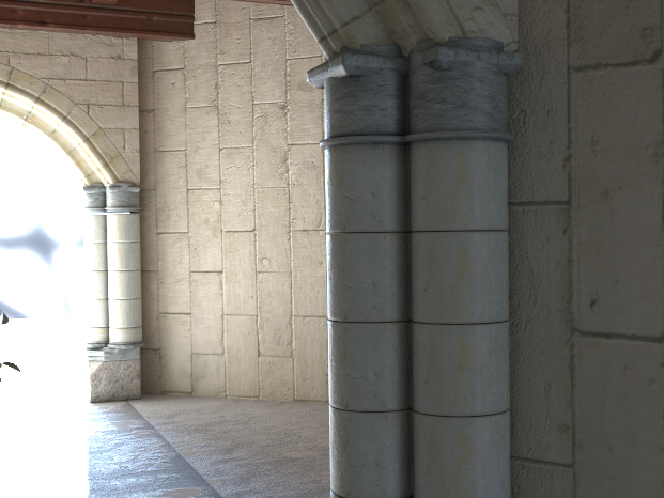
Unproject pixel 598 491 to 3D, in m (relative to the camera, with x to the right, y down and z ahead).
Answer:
(0.67, 0.61, 2.35)

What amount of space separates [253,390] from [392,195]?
17.9ft

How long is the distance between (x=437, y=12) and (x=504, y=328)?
0.81m

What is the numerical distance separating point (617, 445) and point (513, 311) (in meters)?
0.44

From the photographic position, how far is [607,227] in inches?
91.6

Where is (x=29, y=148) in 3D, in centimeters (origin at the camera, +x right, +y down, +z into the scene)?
(-290, -97, 935)

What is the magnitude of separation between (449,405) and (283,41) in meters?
5.62

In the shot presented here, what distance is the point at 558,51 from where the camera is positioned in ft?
7.91

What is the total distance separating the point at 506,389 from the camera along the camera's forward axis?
7.87 feet

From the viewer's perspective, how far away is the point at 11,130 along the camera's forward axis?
30.5 ft

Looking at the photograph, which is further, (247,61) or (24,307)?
(24,307)

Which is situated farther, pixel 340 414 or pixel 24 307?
pixel 24 307

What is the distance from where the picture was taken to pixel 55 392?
8281mm

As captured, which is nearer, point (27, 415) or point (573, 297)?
point (573, 297)

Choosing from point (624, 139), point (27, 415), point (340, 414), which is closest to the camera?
point (624, 139)

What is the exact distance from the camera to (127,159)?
7.82 m

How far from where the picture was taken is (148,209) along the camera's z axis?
26.5 feet

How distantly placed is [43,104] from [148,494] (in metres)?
3.87

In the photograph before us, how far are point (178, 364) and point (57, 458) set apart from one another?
2329mm

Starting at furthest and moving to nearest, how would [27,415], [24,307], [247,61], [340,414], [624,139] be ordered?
1. [24,307]
2. [247,61]
3. [27,415]
4. [340,414]
5. [624,139]

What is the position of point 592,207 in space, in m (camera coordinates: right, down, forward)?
(0.66, -0.10, 2.35)

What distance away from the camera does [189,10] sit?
25.8 feet

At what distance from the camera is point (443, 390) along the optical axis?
2350 mm
